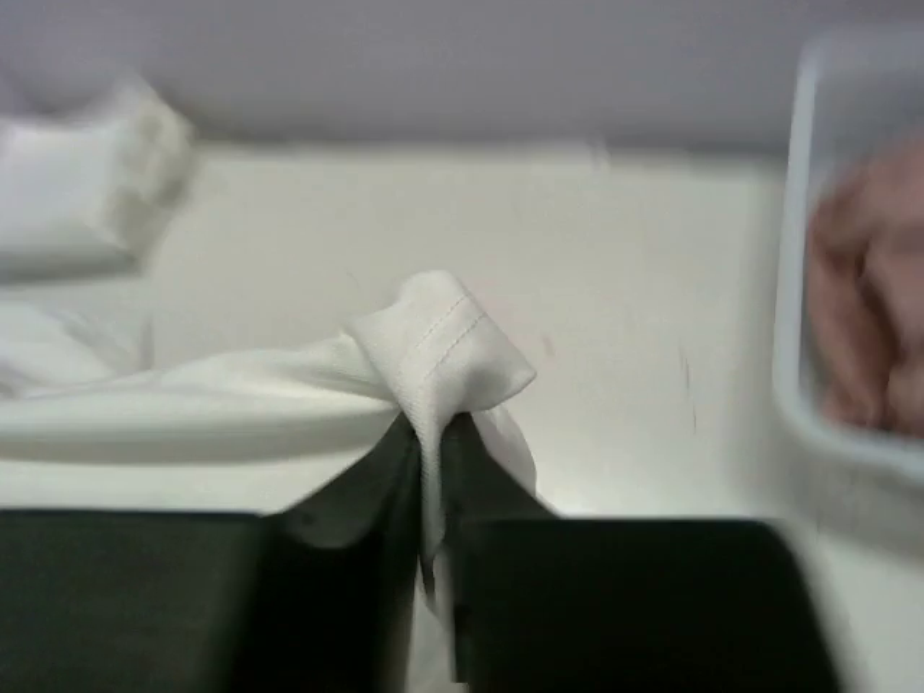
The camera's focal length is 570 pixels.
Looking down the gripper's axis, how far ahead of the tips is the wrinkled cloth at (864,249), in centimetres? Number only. 18.9
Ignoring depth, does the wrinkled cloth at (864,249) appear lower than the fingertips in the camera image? no
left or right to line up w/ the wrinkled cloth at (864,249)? right
